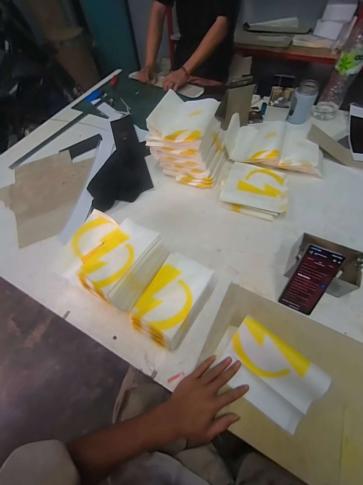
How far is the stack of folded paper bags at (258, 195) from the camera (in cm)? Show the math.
Opposite edges: (221, 181), (287, 200)
True size across the line of sight: about 22.9 cm
Size in pixels = sqrt((287 - 221)^2 + (200 - 181)^2) = 69 px
Focal length: about 210 px
Distance from the camera = focal length * true size / size in pixels = 210 * 22.9 / 69 = 69.7 cm
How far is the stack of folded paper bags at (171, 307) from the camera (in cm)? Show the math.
Opposite edges: (200, 263), (152, 340)
True size across the line of sight: about 21.8 cm
Size in pixels = sqrt((200 - 152)^2 + (340 - 263)^2) = 91 px
Distance from the camera = focal length * true size / size in pixels = 210 * 21.8 / 91 = 50.3 cm
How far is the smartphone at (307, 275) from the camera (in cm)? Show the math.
Opposite edges: (327, 249), (293, 309)
True size across the line of sight: about 15.9 cm
Size in pixels = sqrt((327 - 293)^2 + (309 - 249)^2) = 69 px
Distance from the camera = focal length * true size / size in pixels = 210 * 15.9 / 69 = 48.4 cm
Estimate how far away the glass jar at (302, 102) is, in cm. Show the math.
Opposite edges: (312, 79), (292, 124)
True size across the line of sight: about 19.5 cm
Size in pixels = sqrt((312 - 292)^2 + (124 - 79)^2) = 49 px
Distance from the camera = focal length * true size / size in pixels = 210 * 19.5 / 49 = 83.6 cm
